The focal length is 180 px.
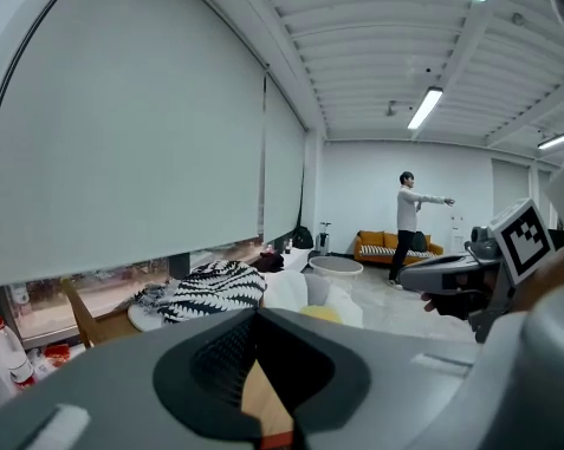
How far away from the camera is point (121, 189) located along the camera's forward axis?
0.533 metres

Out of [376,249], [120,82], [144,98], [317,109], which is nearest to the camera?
[120,82]

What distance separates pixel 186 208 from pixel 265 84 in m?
1.605

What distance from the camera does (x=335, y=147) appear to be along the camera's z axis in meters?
4.022

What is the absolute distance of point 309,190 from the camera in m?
3.270

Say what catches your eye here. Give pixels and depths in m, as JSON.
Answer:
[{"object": "orange sofa", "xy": [391, 246], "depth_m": 3.451}]

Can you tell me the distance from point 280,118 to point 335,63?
103.8 centimetres

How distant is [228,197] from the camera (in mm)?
1214

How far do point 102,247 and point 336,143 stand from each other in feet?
14.870

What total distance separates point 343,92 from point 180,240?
3065 mm

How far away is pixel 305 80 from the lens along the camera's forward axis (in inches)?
80.92

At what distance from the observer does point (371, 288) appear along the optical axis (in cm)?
241.4

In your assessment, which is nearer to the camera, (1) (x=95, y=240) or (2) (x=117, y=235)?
(1) (x=95, y=240)

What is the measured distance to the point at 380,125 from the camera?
3.337 metres

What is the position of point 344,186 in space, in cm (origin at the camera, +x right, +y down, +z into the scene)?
(144.6, -88.5, 401.3)

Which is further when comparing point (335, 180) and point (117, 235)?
point (335, 180)

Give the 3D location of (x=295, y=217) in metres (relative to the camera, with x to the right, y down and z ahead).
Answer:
(0.219, -0.119, 3.008)

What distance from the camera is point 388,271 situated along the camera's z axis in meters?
3.213
